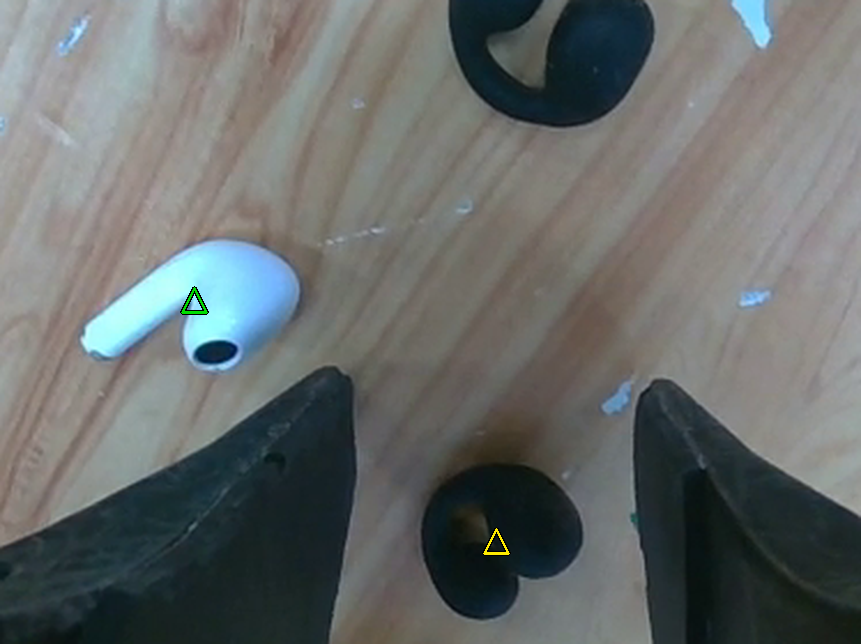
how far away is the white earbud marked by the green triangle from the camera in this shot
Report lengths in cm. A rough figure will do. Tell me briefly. About 14 centimeters from the camera.
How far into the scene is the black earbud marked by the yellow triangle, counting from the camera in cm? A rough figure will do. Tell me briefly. Roughly 15 centimeters.
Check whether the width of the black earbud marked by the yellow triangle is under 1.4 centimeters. no
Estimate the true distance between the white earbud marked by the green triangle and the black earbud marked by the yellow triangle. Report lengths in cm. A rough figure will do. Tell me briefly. roughly 6 centimeters
